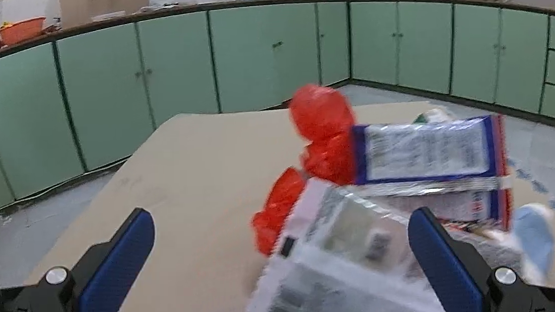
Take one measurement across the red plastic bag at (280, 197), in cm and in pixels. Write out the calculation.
Real size ≈ 6.5 cm
Opposite edges: (255, 246), (295, 169)
Apparent size = √((295 − 255)² + (246 − 169)²) = 87 px
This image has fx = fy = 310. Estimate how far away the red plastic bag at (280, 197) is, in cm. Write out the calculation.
Distance = focal length × real size / apparent size = 310 × 6.5 / 87 = 23.2 cm
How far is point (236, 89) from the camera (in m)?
1.91
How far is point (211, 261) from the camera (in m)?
0.25
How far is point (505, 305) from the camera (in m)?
0.05
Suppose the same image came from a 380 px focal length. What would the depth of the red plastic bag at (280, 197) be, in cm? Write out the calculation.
Distance = focal length × real size / apparent size = 380 × 6.5 / 87 = 28.4 cm
